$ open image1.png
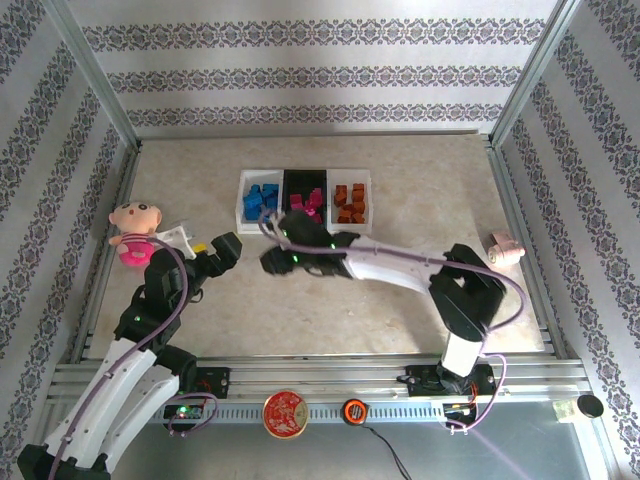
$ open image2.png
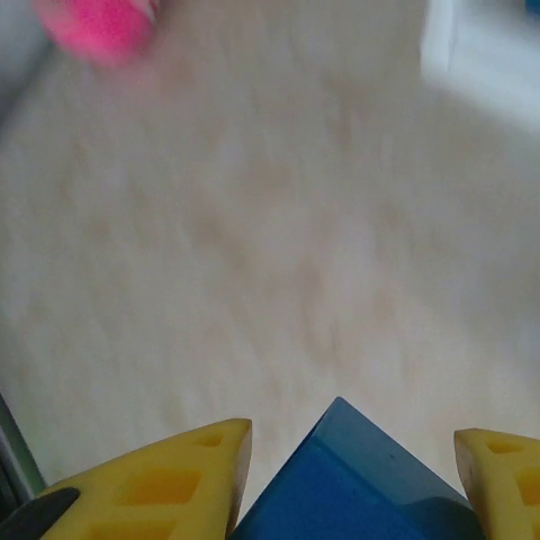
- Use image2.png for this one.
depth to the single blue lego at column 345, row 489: 7.2 cm
